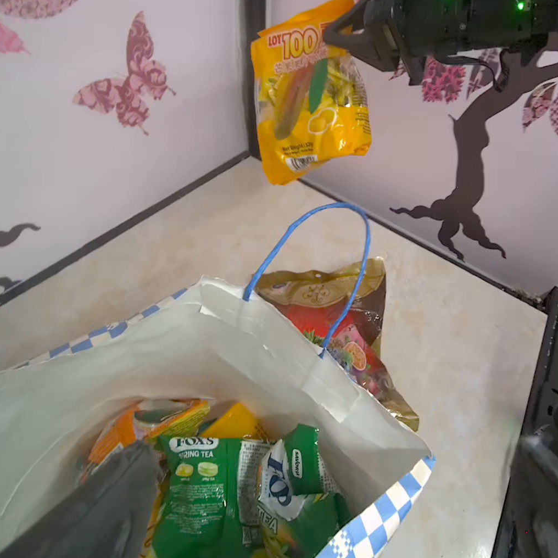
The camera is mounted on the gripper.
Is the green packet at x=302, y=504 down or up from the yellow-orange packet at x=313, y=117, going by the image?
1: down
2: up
1
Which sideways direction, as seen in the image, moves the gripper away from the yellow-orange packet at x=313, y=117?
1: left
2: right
2
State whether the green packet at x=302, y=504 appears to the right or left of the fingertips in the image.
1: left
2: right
1
